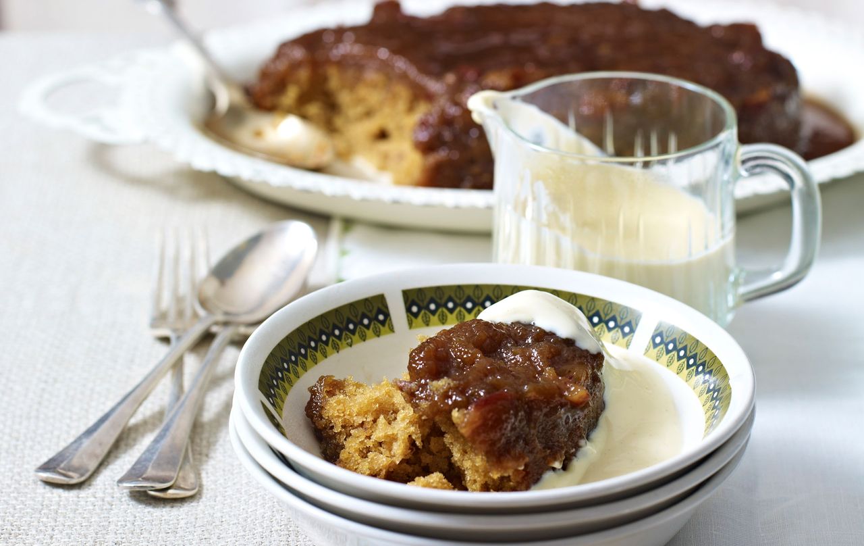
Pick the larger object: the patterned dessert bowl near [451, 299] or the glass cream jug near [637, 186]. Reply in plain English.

The patterned dessert bowl is the bigger object.

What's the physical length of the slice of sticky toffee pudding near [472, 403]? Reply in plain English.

About 8.0 centimetres.

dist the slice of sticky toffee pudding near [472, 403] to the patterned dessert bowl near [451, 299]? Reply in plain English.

~7.7 centimetres

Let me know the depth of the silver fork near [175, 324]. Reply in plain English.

Its depth is about 52.4 centimetres.

